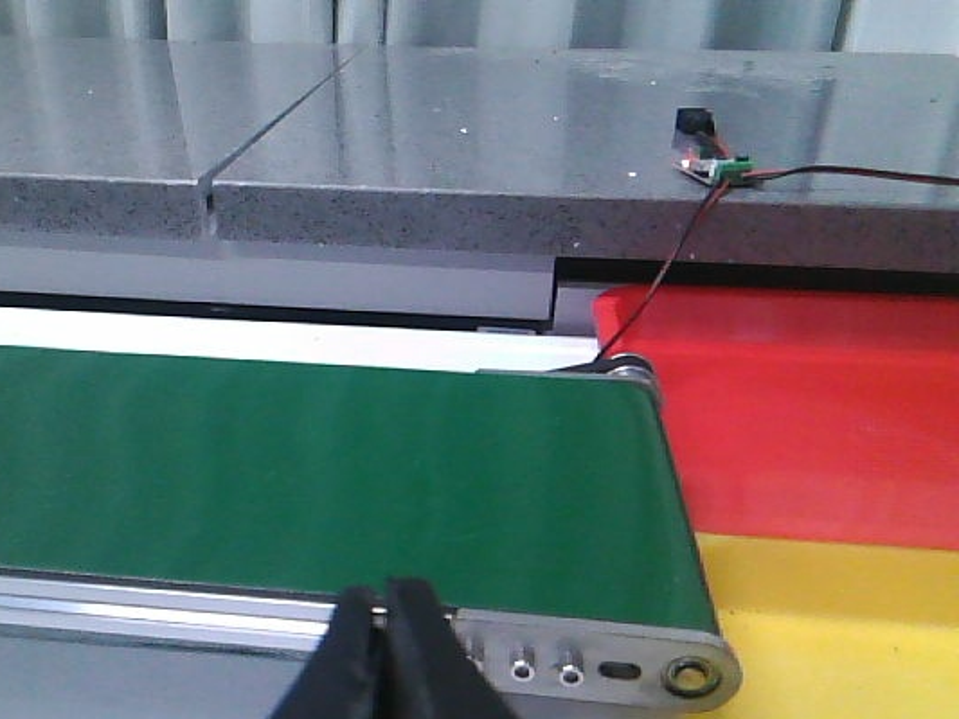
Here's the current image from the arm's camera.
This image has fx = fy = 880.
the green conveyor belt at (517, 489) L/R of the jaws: Right
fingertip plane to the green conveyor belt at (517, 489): 18 centimeters
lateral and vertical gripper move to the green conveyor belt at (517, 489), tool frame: 4 centimeters right; 6 centimeters down
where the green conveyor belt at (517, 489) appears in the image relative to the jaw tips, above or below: Above
